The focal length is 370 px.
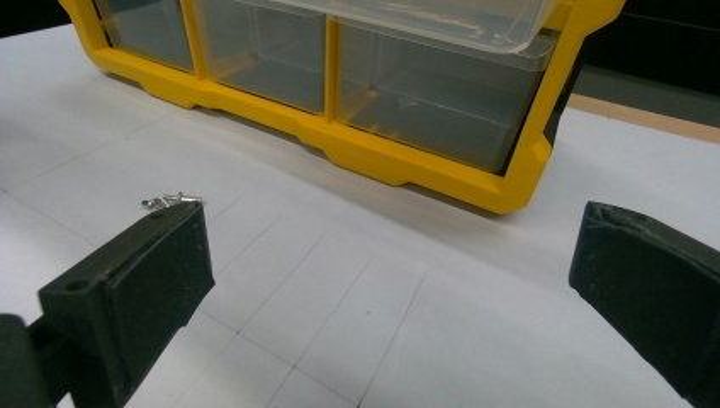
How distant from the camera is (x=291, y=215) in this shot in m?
0.219

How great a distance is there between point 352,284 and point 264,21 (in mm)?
176

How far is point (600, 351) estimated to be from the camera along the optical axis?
0.531ft

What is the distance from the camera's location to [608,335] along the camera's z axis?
0.168m

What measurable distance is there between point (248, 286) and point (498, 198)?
14.2 centimetres

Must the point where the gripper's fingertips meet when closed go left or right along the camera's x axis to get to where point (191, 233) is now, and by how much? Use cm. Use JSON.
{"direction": "left", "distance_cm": 4.5}

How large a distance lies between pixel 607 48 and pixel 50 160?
1481 mm

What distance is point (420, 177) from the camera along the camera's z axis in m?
0.226

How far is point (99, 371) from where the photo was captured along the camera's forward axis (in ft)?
0.188

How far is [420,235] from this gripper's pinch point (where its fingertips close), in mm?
103

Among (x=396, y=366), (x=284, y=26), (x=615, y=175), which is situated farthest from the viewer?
(x=615, y=175)

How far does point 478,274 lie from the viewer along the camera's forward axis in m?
0.192

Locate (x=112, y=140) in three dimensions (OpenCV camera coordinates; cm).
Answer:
(-17.9, -4.6, 26.7)

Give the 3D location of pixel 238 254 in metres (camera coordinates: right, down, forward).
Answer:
(-0.063, 0.026, 0.193)

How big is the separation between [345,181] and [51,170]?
0.622 feet

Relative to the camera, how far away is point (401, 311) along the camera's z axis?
6.79 inches

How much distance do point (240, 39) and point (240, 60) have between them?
0.015m

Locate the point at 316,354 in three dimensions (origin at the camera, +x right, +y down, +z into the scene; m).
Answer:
(-0.018, 0.063, 0.155)

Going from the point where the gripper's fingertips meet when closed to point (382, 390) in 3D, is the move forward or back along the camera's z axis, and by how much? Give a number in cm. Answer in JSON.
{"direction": "forward", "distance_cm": 3.2}

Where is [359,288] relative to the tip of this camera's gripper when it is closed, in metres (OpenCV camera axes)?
(-0.009, 0.035, 0.069)

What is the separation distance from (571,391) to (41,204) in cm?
28.8

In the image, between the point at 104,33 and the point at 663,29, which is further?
the point at 663,29

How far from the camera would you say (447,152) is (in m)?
0.225

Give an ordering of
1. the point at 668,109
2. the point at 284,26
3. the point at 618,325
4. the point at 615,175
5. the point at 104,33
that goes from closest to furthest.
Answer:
the point at 618,325, the point at 284,26, the point at 615,175, the point at 104,33, the point at 668,109

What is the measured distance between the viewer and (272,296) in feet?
0.573

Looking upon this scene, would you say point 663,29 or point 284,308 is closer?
point 284,308

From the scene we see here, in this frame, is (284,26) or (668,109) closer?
(284,26)
